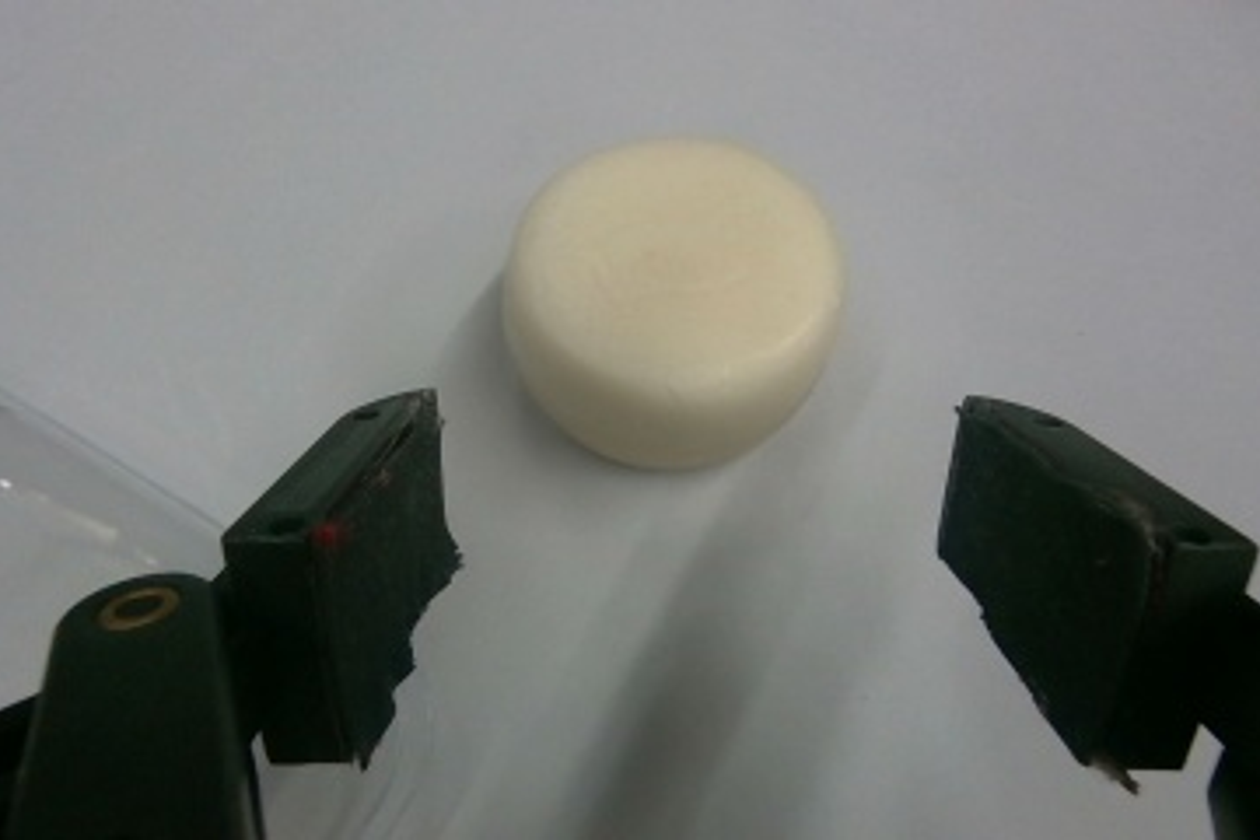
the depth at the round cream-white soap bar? Approximately 5.6 in.
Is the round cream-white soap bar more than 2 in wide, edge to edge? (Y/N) Y.
